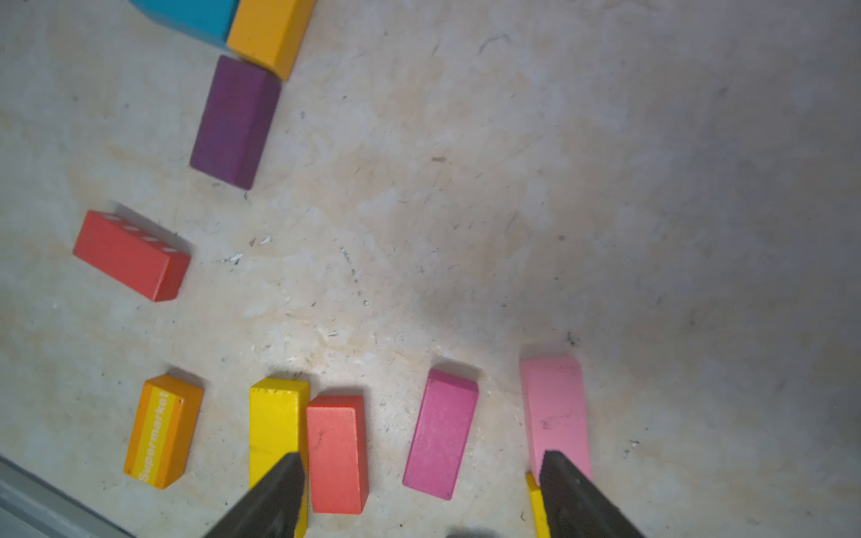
[INFO] range to the red block at (336, 454) (cm): 16.7
[INFO] the magenta block at (440, 433) distance from viewpoint (cm): 16.1
[INFO] the pink block at (554, 410) camera distance (cm): 15.4
